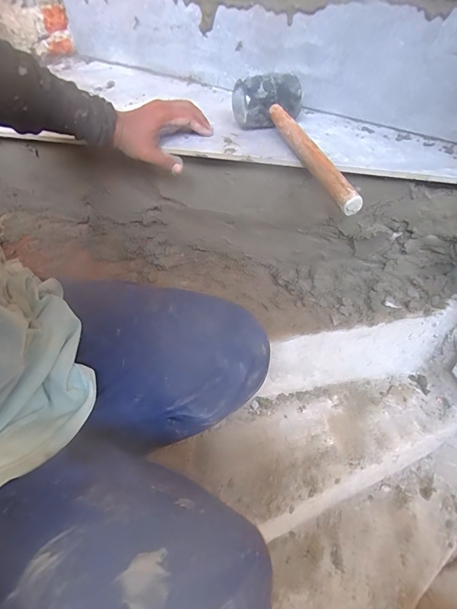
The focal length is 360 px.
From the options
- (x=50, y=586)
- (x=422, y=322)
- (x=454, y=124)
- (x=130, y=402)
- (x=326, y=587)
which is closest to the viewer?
(x=50, y=586)

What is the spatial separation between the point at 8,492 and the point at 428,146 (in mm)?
638

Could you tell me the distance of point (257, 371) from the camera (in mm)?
434

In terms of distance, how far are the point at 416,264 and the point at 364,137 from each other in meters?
0.215

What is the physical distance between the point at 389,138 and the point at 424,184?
117 mm

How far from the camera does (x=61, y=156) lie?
0.677m

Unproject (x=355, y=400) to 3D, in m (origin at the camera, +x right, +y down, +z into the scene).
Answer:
(0.239, 0.180, 0.670)

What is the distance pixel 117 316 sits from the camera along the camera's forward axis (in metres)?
0.417

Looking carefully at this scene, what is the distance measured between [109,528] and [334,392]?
50.9cm

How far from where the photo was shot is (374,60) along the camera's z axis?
55.6 centimetres

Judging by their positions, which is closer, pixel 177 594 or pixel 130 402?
pixel 177 594

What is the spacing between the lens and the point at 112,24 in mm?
878

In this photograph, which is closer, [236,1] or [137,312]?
[137,312]

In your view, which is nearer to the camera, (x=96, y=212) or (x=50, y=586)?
(x=50, y=586)

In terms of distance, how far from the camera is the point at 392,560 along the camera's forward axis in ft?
2.138

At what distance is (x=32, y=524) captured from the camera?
0.867 ft

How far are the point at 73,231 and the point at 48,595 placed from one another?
66.1 cm

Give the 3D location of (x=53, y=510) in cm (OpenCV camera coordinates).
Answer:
(-13.4, 15.8, 27.3)

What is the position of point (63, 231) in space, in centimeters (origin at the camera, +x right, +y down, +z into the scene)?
(-35.5, -15.7, 76.7)

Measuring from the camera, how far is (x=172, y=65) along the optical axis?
2.665 ft

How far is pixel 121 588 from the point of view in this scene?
242 millimetres

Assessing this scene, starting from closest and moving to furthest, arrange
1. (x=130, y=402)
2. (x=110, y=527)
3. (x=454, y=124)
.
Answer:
(x=110, y=527)
(x=130, y=402)
(x=454, y=124)

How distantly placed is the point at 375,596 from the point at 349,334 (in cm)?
46.4
